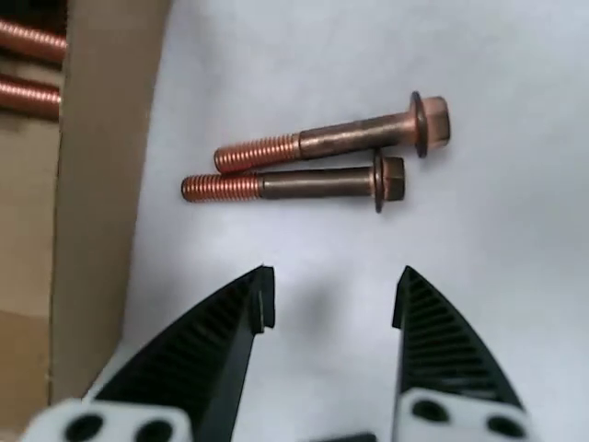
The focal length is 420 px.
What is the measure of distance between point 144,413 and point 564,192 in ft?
0.460

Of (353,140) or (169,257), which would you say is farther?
(169,257)

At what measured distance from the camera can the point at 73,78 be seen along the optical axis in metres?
0.089

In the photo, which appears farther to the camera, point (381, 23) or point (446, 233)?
point (446, 233)

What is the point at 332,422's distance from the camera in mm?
185

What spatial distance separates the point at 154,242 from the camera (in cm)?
15.2

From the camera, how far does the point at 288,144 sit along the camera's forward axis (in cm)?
12.8

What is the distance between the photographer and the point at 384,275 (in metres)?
0.154

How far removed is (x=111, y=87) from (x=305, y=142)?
0.055 m

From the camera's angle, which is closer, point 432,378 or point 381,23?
point 432,378

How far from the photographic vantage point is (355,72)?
126mm

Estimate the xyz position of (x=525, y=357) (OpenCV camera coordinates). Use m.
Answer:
(0.095, 0.056, 0.167)

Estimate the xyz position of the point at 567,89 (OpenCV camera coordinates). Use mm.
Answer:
(84, -38, 126)

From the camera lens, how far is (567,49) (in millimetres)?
121

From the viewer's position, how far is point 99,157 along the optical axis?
0.361ft

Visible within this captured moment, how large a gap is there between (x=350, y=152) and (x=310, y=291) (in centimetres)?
5.7

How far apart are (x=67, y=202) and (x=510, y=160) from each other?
0.130 m
